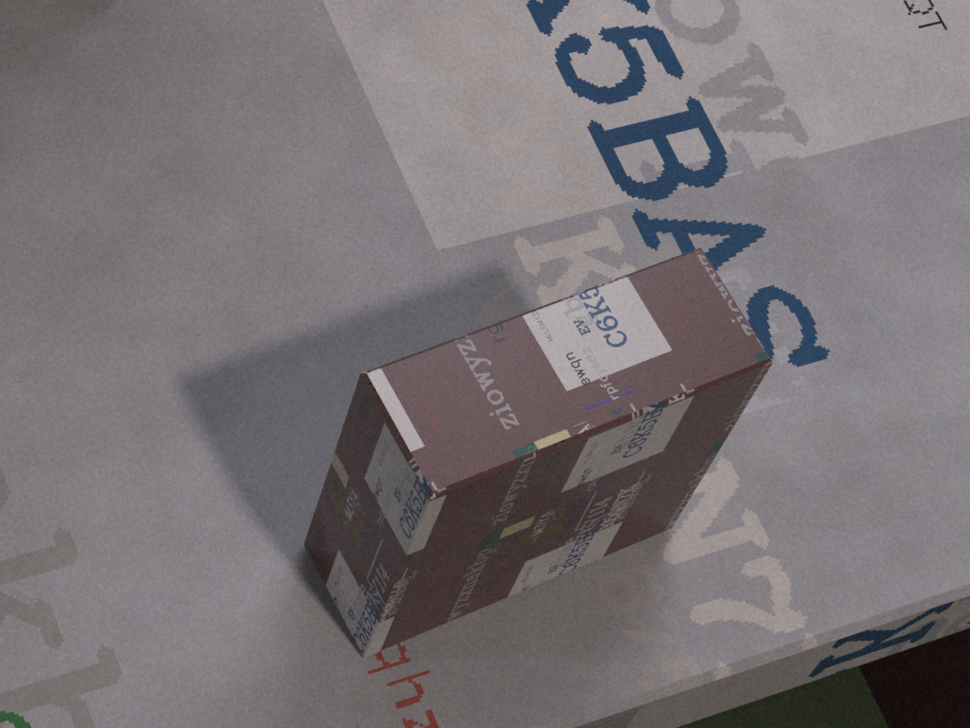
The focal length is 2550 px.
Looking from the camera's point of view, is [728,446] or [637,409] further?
[728,446]

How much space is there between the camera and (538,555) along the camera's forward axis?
1.736ft

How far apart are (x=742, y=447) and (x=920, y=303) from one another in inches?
2.51

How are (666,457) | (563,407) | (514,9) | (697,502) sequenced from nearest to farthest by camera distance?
(563,407) < (666,457) < (697,502) < (514,9)

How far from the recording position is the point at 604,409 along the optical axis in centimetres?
48.3

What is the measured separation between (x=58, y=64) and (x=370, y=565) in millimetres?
156

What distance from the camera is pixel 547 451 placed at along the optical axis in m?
0.48

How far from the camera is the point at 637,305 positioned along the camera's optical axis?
49.6 centimetres

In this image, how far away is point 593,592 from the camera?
549mm

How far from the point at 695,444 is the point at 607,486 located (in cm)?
2.1

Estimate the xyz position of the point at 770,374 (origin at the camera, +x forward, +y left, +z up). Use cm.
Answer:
(58.6, -6.6, -0.3)

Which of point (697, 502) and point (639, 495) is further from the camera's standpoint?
point (697, 502)

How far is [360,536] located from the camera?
0.51m

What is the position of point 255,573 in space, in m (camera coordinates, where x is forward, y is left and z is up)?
(0.535, 0.048, -0.044)

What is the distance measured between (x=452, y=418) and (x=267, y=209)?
0.403 ft

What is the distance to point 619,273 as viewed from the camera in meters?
0.59

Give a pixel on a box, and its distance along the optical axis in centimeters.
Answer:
(529, 447), 47.5 centimeters

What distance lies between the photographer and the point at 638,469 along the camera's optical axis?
513mm
